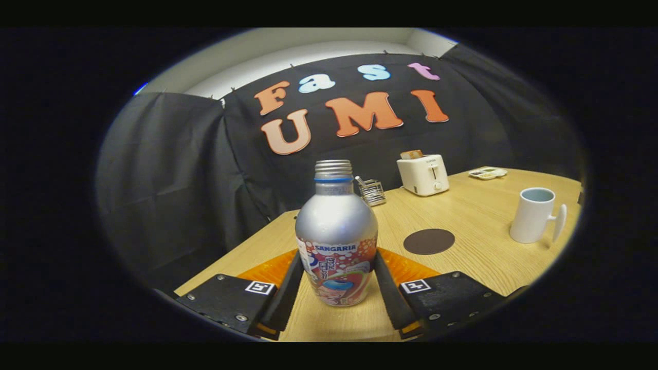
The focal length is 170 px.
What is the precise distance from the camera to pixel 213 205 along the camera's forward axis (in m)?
0.744

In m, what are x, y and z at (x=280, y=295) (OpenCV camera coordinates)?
(-0.027, 0.061, 0.067)

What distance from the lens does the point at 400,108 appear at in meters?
0.748

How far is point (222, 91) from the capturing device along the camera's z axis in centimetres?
86.6

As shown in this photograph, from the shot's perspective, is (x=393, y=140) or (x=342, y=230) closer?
(x=342, y=230)

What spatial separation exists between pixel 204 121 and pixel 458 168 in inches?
61.56

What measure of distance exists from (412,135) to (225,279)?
0.951 meters

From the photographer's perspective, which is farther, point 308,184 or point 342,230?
point 308,184

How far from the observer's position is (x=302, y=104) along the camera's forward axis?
2.696ft

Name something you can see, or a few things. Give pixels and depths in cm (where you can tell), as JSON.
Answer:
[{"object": "white cup", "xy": [534, 214]}, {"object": "silver aluminium bottle", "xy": [336, 226], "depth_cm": 9.7}, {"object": "round dark brown coaster", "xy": [428, 241]}, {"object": "wooden table", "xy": [477, 267]}, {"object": "white toaster", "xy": [423, 174], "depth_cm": 50.2}, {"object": "white dish", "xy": [487, 173]}]

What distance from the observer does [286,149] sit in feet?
3.002

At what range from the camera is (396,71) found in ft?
2.215

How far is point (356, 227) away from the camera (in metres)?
0.098

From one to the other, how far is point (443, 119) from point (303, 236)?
101.3 cm

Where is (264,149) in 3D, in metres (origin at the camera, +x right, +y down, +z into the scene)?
(-0.410, -0.296, 0.933)

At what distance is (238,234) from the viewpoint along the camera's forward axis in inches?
33.07

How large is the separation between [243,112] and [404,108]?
98.6 centimetres
